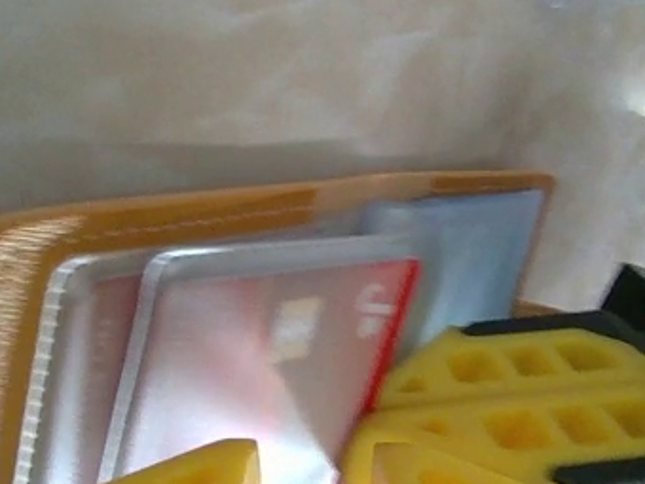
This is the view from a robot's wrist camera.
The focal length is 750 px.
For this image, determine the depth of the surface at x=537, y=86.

19 centimeters

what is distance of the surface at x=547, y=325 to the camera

17 centimeters

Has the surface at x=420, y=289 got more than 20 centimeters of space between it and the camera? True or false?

False

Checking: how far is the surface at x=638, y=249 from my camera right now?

33 centimeters

